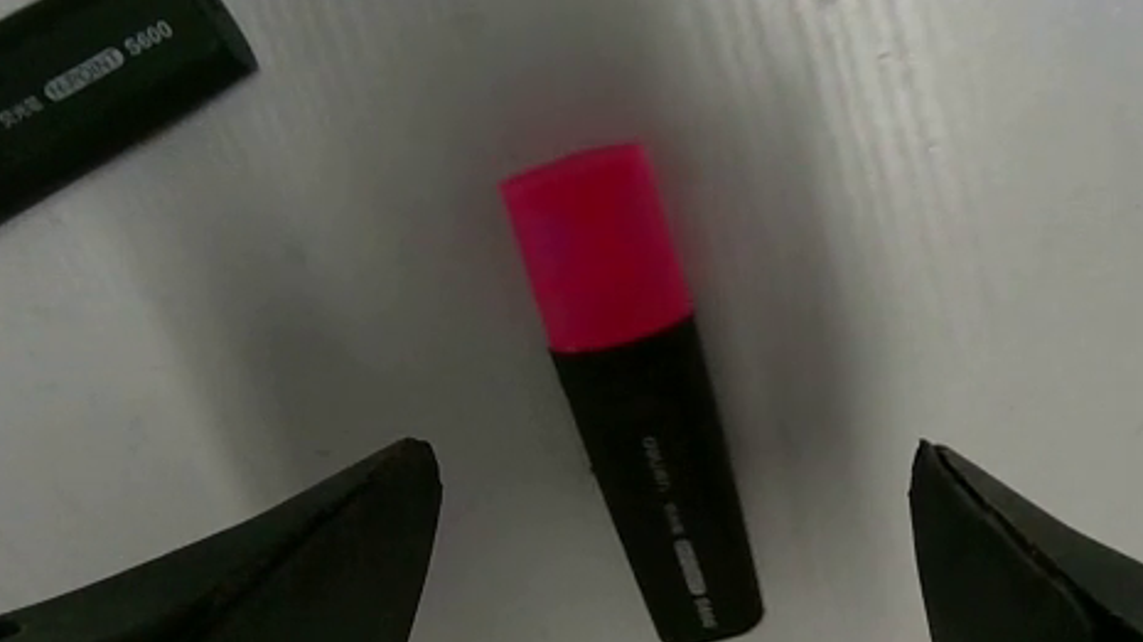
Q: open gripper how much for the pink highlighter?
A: 2.6 cm
